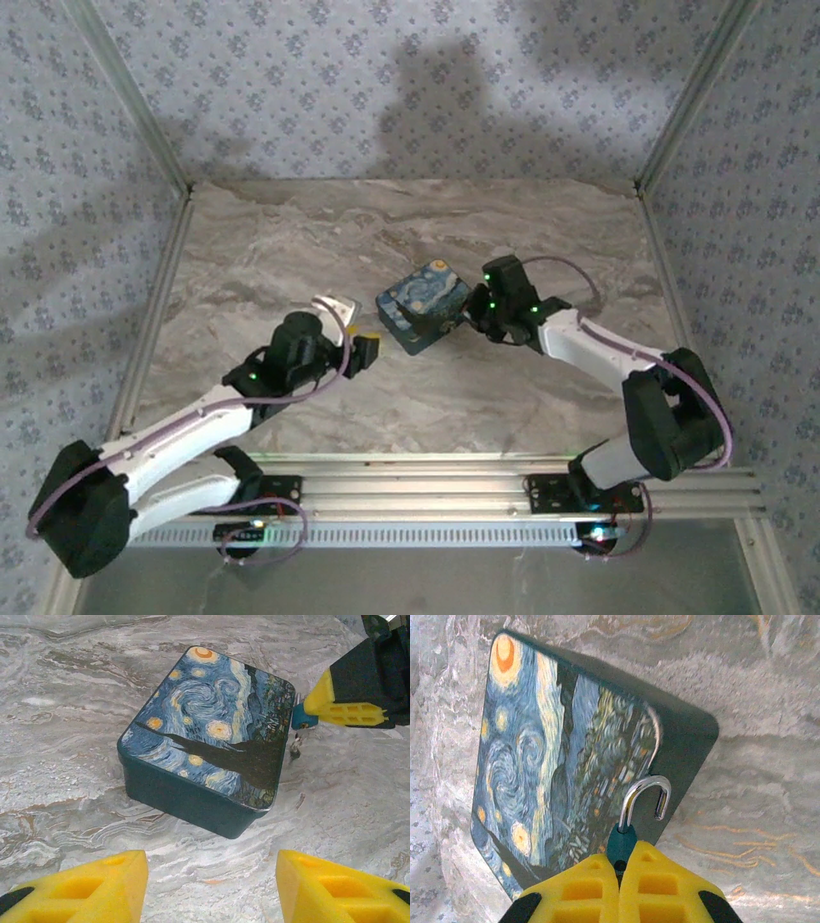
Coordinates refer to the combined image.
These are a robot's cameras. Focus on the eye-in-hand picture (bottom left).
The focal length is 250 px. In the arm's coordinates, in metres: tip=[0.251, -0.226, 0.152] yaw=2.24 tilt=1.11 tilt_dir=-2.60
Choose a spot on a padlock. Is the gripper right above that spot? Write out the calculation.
Padlock: at (305, 717)
Going straight down, the gripper lands at: (166, 910)
Gap right in the picture ≈ 0.100 m
Gap up in the picture ≈ 0.145 m
Picture right, in the arm's axes = (cos(yaw), sin(yaw)) = (cos(2.24), sin(2.24)) = (-0.620, 0.784)
Picture up, in the arm's axes = (-sin(yaw), cos(yaw)) = (-0.784, -0.620)
Move = gap right × picture right + gap up × picture up = 0.100 × (-0.620, 0.784) + 0.145 × (-0.784, -0.620) = (-0.176, -0.011) m
Target = tip + move = (0.251, -0.226) + (-0.176, -0.011) = (0.075, -0.237) m
Distance to move = √((-0.176)² + (-0.011)²) = 0.176 m
Lined up (within 0.02 m)? 0.176 ≥ 0.02, so no
